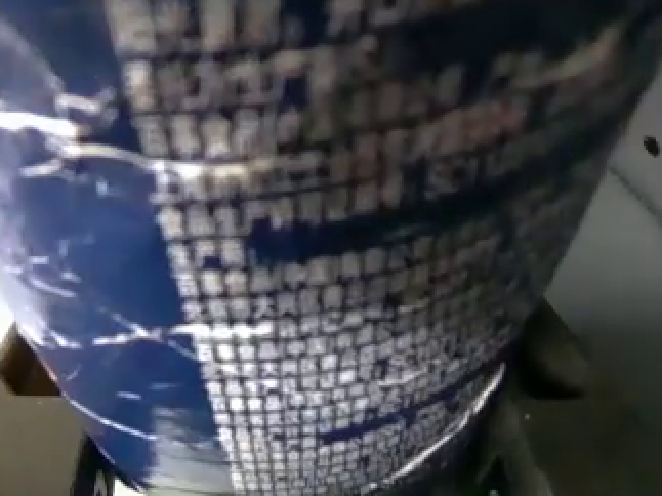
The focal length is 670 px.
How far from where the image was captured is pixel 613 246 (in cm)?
20.1

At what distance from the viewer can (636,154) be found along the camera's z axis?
7.73 inches

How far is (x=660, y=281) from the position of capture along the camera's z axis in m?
0.194

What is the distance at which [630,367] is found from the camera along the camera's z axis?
185 millimetres

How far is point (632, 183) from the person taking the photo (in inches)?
8.04

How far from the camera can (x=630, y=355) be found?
0.612 ft
